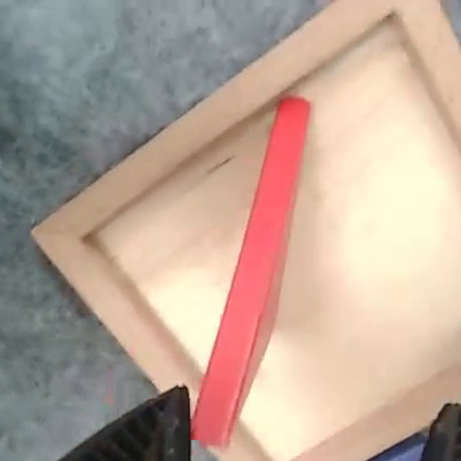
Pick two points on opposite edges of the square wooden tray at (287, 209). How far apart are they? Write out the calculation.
Actual span ~ 12.4 cm
Endpoints: (218, 88), (416, 431)
Span in pixels = sqrt((416 - 218)**2 + (431 - 88)**2) = 396 px
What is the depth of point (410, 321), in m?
0.186
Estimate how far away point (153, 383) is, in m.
0.185
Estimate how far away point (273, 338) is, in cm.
18.9
